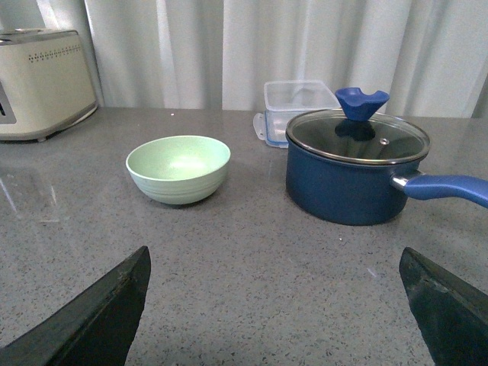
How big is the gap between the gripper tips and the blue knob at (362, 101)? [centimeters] 29.5 cm
